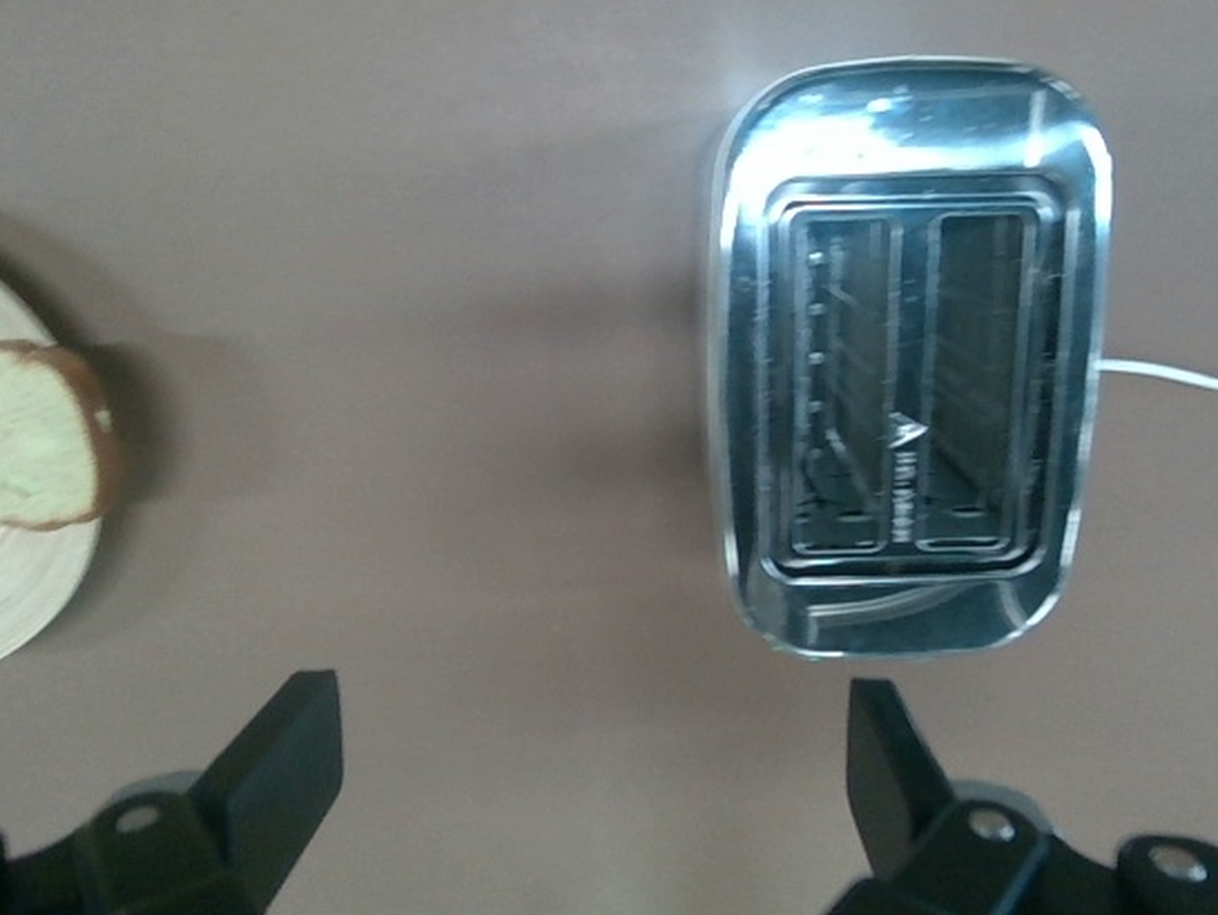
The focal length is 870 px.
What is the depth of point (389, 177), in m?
0.506
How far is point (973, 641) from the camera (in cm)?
37.7
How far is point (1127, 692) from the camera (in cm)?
58.7
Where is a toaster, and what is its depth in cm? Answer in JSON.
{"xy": [911, 413], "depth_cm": 35.2}
